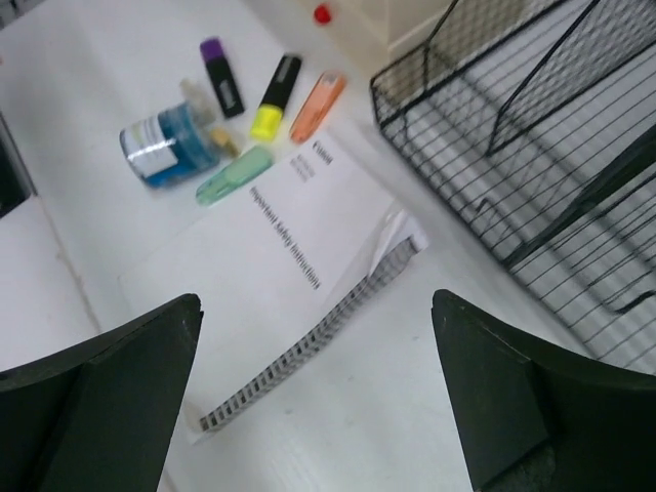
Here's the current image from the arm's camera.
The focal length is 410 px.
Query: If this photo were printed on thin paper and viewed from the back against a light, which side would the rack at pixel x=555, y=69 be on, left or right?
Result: left
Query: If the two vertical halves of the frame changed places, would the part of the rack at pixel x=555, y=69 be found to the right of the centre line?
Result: no
